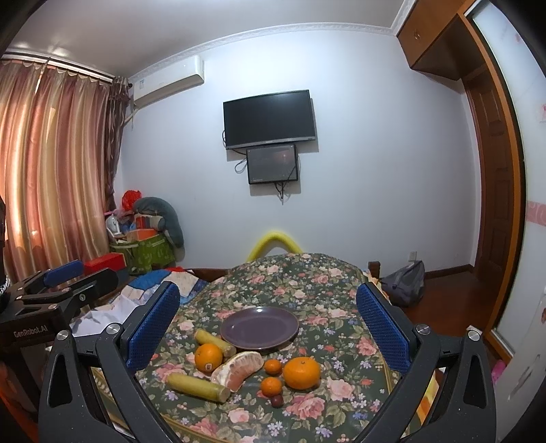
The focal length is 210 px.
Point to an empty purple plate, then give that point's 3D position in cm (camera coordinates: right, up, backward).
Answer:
[259,328], at (-1.8, -25.9, -49.2)

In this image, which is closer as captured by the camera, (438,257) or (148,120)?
(438,257)

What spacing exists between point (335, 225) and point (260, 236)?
0.63 m

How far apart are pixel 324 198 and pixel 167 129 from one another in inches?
63.58

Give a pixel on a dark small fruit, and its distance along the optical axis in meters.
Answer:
[276,400], 0.252 meters

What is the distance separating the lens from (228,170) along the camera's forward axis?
5.675 ft

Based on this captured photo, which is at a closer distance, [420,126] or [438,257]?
[420,126]

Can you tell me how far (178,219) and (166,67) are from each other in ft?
5.60

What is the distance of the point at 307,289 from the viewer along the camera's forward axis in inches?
28.08

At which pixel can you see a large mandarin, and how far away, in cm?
[301,372], 28.8 cm

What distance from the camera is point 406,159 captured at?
143.5cm

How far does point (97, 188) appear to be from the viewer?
152.1cm

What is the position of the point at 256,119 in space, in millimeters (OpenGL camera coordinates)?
(-84, 857, -1537)

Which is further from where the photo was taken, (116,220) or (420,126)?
(116,220)

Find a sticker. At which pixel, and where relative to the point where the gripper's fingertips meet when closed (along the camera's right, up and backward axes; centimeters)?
[209,367], offset (-11.2, -23.4, -19.7)

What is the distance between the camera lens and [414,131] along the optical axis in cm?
136.5

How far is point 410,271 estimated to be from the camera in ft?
4.37

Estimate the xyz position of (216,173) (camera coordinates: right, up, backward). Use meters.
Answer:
(-0.435, 0.451, -1.752)

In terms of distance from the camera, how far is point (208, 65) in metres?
1.57

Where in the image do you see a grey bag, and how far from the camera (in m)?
(406, 283), 1.269 m

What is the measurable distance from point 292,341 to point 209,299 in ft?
1.35

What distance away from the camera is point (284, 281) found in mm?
773
